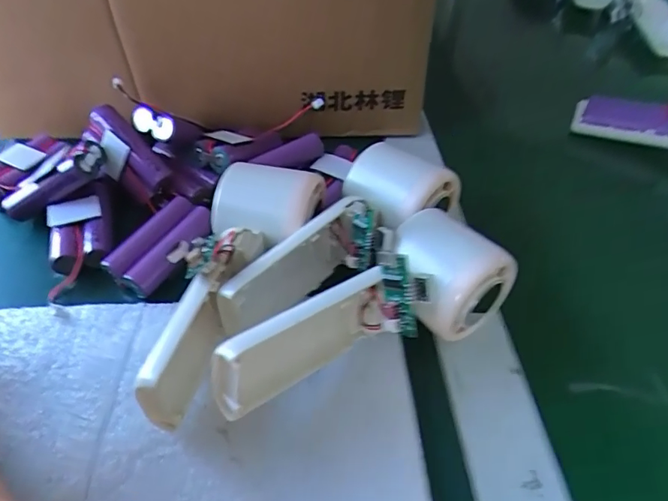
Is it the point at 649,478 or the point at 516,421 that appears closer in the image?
the point at 516,421

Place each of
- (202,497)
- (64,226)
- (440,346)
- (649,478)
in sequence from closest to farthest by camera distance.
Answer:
(202,497)
(440,346)
(64,226)
(649,478)

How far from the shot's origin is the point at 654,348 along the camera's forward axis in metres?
0.49

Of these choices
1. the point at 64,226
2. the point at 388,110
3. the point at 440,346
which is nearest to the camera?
the point at 440,346

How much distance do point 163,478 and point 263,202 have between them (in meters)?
0.15

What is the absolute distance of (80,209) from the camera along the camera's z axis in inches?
12.55

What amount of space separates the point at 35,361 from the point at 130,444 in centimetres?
7.2

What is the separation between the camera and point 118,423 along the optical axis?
236mm

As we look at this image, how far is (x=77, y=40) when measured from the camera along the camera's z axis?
33.8 cm

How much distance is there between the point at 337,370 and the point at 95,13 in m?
0.27

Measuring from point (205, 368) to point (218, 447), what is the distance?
0.04 m

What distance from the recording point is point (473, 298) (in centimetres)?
25.4

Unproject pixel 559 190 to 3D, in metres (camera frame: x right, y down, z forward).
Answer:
(0.215, -0.058, 0.479)

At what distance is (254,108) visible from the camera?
556 millimetres

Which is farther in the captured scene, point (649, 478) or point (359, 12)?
point (649, 478)

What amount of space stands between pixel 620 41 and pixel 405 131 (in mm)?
363

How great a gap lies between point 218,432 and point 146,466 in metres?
0.03

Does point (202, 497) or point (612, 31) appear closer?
point (202, 497)

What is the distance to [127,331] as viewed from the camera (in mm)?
270

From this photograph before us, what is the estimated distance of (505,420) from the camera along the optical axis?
251mm

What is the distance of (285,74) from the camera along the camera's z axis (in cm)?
44.4

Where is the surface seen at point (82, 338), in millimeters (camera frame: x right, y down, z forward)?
(-133, 47, 267)

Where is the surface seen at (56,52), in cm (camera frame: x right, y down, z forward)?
(-19.0, -13.6, 34.5)
